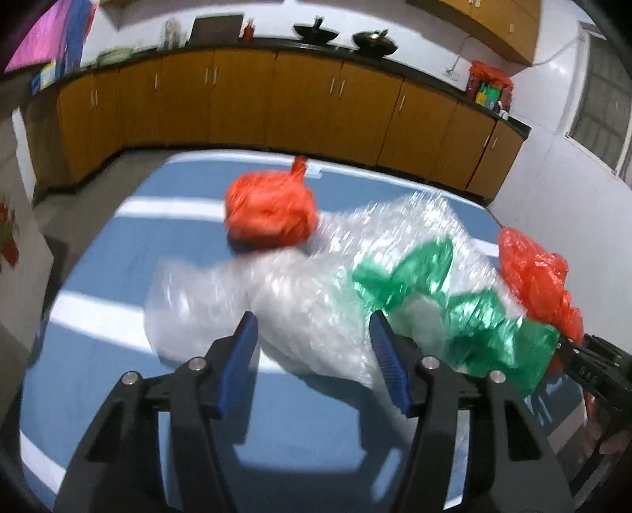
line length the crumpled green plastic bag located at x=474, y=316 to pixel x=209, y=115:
63 inches
